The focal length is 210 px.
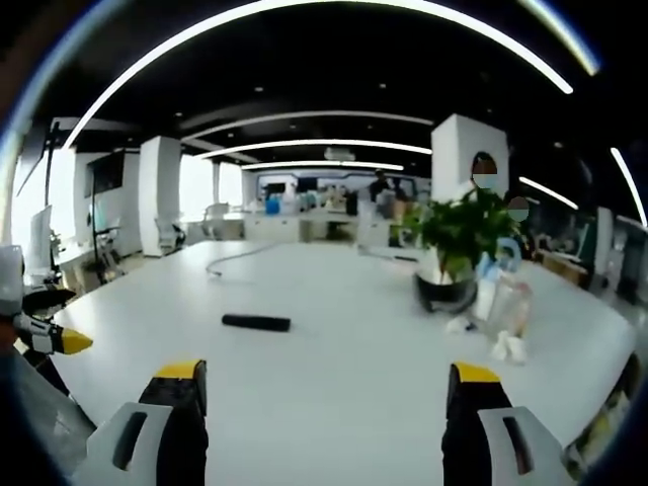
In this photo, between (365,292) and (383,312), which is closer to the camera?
(383,312)

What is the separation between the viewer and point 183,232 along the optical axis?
2.983 metres

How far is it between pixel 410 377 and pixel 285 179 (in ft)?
18.954

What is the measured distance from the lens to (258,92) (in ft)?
7.818

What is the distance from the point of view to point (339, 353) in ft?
1.119

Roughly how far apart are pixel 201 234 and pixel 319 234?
257.5 cm

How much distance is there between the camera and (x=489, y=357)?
0.925ft

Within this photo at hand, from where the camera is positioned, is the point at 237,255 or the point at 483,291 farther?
the point at 237,255

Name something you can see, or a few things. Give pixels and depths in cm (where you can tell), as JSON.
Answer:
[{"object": "potted plant", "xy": [457, 238], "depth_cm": 44.5}, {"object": "white tabletop", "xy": [344, 345], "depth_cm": 36.4}, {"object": "bottle", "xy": [489, 285], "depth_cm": 37.3}, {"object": "dark cable", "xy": [220, 260]}, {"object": "remote", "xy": [256, 322], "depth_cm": 41.1}]

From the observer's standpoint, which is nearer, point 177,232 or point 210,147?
point 177,232

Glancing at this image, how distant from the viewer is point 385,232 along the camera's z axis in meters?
2.774

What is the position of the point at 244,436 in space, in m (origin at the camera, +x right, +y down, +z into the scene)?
(-0.095, 0.204, 0.173)

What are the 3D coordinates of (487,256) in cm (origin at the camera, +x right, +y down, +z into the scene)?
(36.3, -1.1, 38.3)

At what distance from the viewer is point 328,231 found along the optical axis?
512.7 cm

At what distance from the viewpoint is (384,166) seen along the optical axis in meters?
5.233

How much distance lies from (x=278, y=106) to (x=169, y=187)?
8.960ft

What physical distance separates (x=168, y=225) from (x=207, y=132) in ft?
6.992

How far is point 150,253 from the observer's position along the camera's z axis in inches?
132.67
